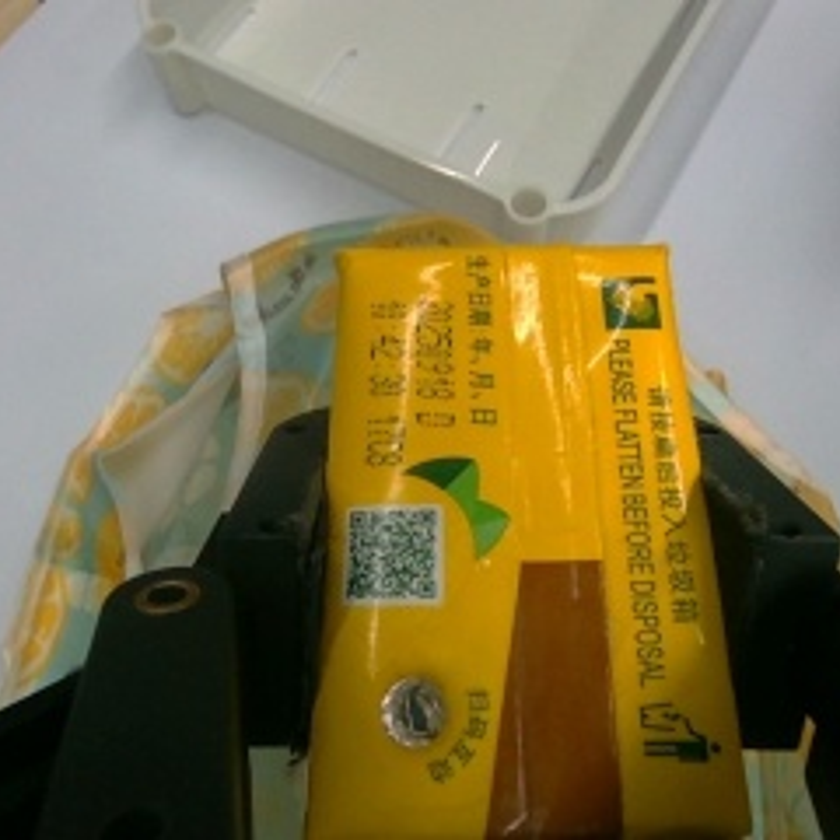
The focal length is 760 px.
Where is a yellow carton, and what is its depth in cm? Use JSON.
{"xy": [526, 708], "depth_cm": 7.6}
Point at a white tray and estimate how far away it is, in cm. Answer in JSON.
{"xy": [491, 103], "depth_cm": 32.2}
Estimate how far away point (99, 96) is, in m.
0.331
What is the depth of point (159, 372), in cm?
27.0
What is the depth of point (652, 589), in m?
0.081
